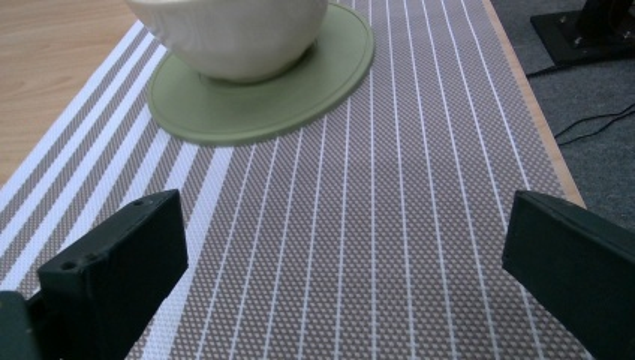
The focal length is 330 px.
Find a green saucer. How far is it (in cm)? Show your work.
Position in the image: (214, 113)
Edge pixels: (153, 116), (373, 49)
Span in pixels = sqrt((373 - 153)**2 + (116 - 49)**2) = 230 px
Actual span ~ 14.6 cm
Distance from the camera = focal length * actual span / span in pixels = 330 * 14.6 / 230 = 20.9 cm
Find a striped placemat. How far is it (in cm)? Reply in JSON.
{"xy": [346, 215], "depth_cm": 14.4}
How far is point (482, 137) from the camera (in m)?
0.16
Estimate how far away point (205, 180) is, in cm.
17.2
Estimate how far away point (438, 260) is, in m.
0.12
